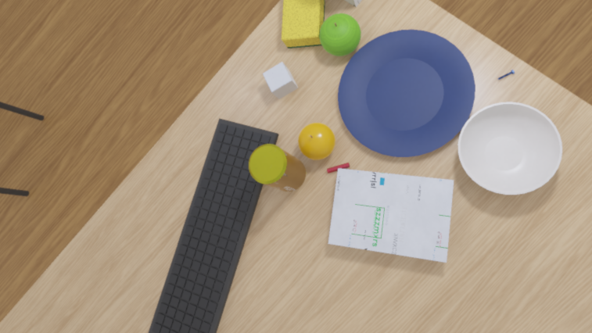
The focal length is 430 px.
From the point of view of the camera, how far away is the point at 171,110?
6.330 ft

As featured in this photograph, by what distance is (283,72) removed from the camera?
0.795 metres

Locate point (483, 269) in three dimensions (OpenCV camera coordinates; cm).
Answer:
(29.8, 16.3, 68.3)

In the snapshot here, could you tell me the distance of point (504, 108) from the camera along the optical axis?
0.677 m

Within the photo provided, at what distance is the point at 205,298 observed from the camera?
31.31 inches

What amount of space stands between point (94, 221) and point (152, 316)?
0.244 metres

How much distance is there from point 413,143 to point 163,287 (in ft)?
1.762

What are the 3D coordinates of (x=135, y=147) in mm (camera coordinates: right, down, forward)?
(-730, -88, 1953)

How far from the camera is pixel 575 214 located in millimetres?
658

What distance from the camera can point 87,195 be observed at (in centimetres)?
198.7

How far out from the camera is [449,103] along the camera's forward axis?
73.2 cm

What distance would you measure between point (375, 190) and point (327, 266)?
0.160 m

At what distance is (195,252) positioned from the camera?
2.681ft

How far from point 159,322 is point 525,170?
696 mm

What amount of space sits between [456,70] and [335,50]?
0.695 ft

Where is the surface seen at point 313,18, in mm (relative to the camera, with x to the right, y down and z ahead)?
(34, -279, 799)

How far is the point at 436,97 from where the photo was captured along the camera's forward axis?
74.4cm
